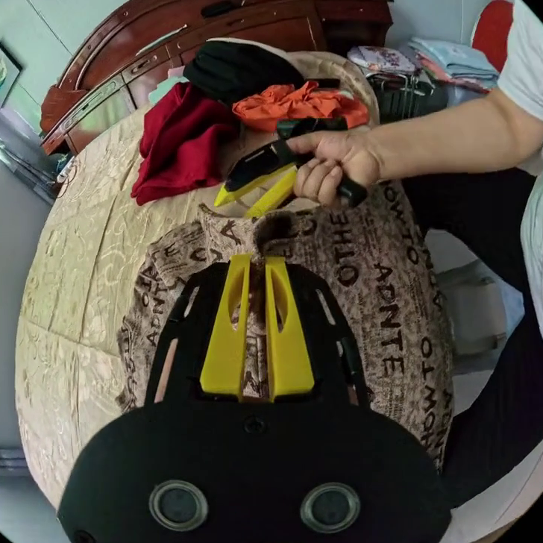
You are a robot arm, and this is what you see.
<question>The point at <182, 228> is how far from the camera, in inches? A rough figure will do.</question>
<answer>18 in</answer>
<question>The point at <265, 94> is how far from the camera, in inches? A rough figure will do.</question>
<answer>18 in</answer>
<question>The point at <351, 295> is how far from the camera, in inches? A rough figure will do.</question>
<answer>13 in</answer>
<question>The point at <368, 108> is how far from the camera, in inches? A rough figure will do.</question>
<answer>21 in</answer>
